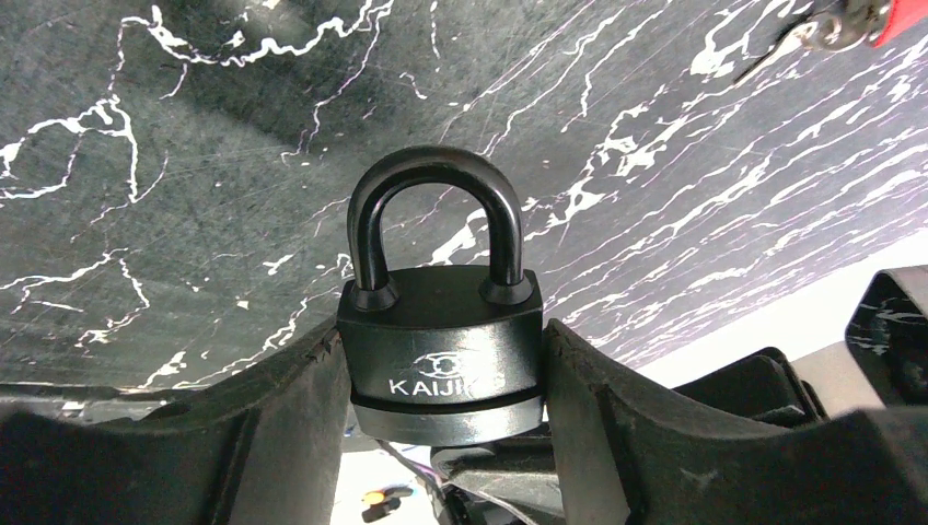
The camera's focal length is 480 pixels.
To grasp the padlock at <439, 323>, the gripper must open about 0.053 m.
In this image, the depth of the shackle at <420, 164> is roughly 0.104 m.
Between the small key at <793, 38> and the padlock at <439, 323>, the one that comes first in depth is the padlock.
